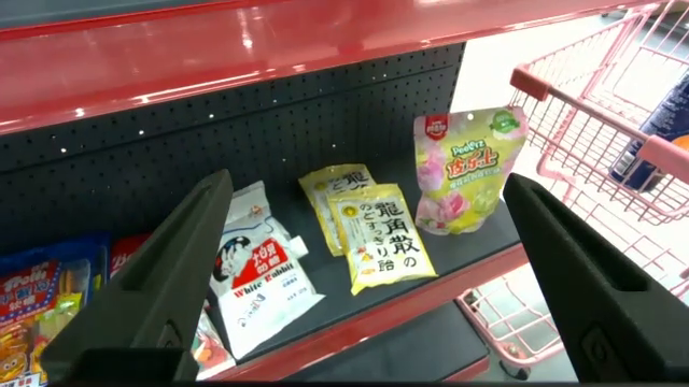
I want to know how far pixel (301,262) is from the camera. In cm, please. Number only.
55.1
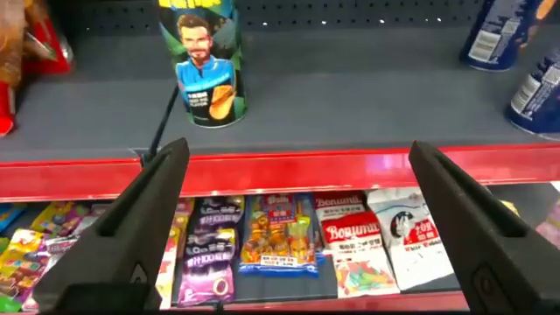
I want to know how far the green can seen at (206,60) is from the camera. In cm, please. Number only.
24.5
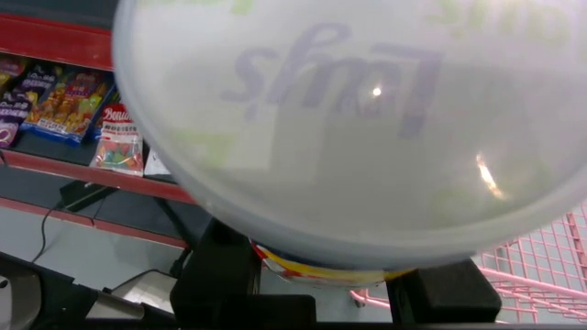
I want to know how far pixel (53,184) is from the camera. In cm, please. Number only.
107.9
